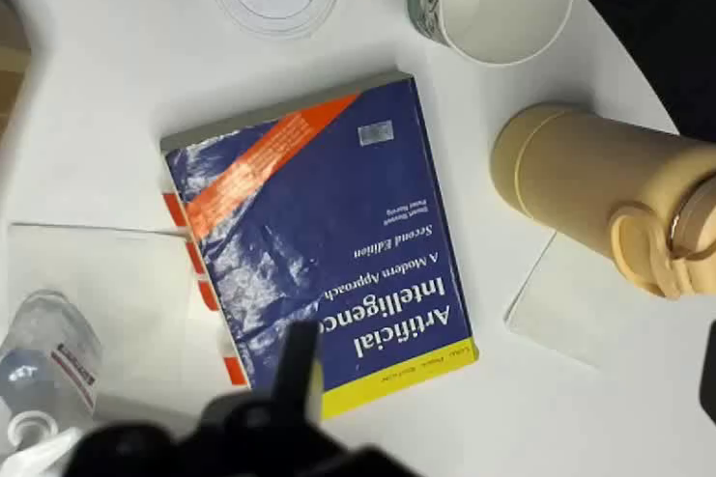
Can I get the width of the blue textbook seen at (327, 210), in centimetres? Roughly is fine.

18

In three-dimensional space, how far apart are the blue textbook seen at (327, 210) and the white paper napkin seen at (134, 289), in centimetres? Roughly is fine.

16

